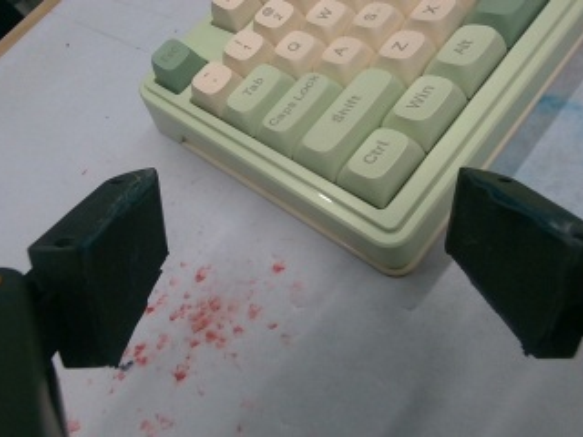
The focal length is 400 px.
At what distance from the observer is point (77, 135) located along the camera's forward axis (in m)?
0.230

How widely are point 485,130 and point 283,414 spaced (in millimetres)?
106

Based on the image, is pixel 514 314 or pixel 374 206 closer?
pixel 514 314

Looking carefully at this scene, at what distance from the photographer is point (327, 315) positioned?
0.425 feet

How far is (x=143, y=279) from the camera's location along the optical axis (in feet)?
0.297

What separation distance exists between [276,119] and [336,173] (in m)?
0.030

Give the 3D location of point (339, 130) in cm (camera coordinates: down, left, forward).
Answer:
(-2.8, -1.5, 12.5)

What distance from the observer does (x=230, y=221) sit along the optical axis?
16.2 centimetres

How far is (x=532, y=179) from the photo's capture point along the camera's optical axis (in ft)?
0.419

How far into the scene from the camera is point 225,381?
0.130 m

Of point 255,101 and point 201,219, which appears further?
point 201,219

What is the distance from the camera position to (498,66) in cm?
12.9

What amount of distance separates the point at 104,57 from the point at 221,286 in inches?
8.05

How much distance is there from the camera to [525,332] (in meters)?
0.080

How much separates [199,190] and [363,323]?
9.3cm

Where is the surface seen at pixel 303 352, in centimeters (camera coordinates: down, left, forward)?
(4.3, -0.4, 12.6)

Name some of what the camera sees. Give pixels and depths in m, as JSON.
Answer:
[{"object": "keyboard", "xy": [374, 117], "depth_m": 0.128}]

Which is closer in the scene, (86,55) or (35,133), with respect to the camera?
(35,133)
